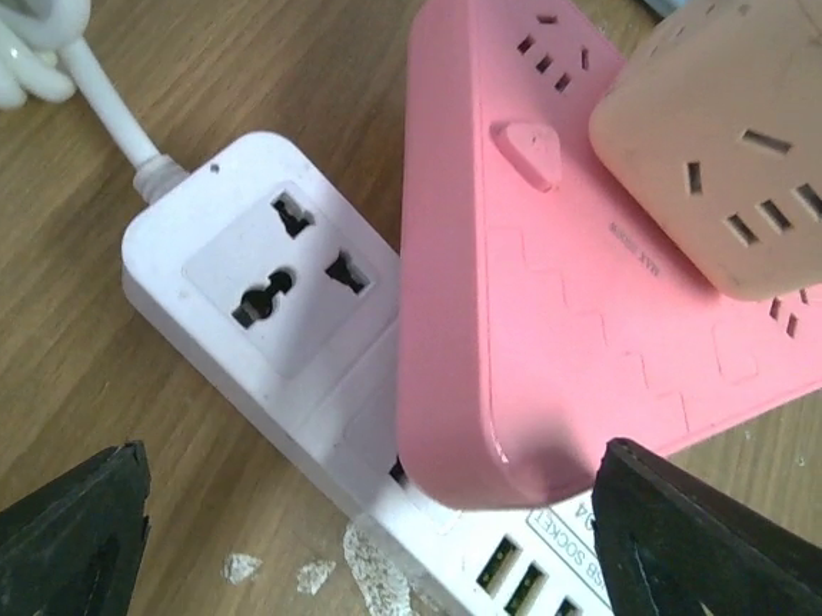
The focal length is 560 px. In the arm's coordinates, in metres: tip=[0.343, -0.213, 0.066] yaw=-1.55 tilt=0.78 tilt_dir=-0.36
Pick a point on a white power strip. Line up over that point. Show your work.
White power strip: at (299, 350)
Spot straight below the gripper: (327, 471)
Offset right in the image ≈ -0.006 m
Offset up in the image ≈ 0.025 m
Image right, in the arm's axes = (cos(yaw), sin(yaw)) = (cos(-1.55), sin(-1.55)) = (0.021, -1.000)
Image up, in the arm's axes = (-sin(yaw), cos(yaw)) = (1.000, 0.021)
Move = offset right · image right + offset up · image up = -0.006 · (0.021, -1.000) + 0.025 · (1.000, 0.021) = (0.025, 0.007) m
Goal = tip + move = (0.343, -0.213) + (0.025, 0.007) = (0.368, -0.206) m
Distance to move = √(0.025² + 0.007²) = 0.026 m
Lined up before the move (within 0.02 m)? 0.026 ≥ 0.02, so no
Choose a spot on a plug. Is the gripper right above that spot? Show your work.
Plug: at (705, 126)
Spot straight below the gripper: (327, 471)
Offset right in the image ≈ 0.056 m
Offset up in the image ≈ 0.061 m
Image right, in the arm's axes = (cos(yaw), sin(yaw)) = (cos(-1.55), sin(-1.55)) = (0.021, -1.000)
Image up, in the arm's axes = (-sin(yaw), cos(yaw)) = (1.000, 0.021)
Move = offset right · image right + offset up · image up = 0.056 · (0.021, -1.000) + 0.061 · (1.000, 0.021) = (0.062, -0.055) m
Goal = tip + move = (0.343, -0.213) + (0.062, -0.055) = (0.405, -0.268) m
Distance to move = √(0.062² + (-0.055)²) = 0.083 m
Lined up (within 0.02 m)? 0.083 ≥ 0.02, so no
